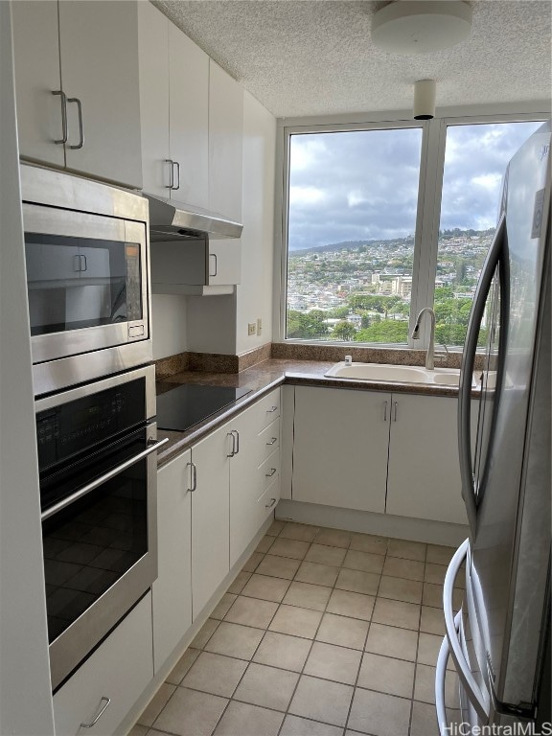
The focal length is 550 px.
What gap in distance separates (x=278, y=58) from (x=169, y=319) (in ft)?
4.56

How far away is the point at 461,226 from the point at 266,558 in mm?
2256

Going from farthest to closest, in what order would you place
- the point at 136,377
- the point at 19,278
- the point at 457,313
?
1. the point at 457,313
2. the point at 136,377
3. the point at 19,278

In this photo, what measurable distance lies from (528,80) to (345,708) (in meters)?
2.90

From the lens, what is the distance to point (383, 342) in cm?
362

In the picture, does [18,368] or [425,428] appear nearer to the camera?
[18,368]

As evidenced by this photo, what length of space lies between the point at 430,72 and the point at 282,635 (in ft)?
8.62

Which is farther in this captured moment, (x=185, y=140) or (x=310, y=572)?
(x=310, y=572)

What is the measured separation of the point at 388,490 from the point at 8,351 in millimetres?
2719

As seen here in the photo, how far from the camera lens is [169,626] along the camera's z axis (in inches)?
75.6

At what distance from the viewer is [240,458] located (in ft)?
8.29

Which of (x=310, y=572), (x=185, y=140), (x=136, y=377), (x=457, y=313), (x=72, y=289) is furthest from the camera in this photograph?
(x=457, y=313)

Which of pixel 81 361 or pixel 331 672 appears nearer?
pixel 81 361

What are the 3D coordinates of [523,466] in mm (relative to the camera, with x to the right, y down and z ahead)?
(348, 138, 779)

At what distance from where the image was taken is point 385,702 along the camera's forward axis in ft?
6.34

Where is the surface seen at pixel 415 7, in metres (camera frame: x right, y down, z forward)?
(0.49, -1.27, 1.95)

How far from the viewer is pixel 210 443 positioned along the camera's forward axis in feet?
7.11

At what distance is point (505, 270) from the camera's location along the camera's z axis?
998 mm

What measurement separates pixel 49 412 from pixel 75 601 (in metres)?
0.50

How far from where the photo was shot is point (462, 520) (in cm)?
297

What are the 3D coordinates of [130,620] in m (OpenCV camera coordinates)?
(-0.43, 0.75, 1.66)

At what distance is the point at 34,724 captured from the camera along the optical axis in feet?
2.28

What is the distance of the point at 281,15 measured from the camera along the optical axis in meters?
2.05
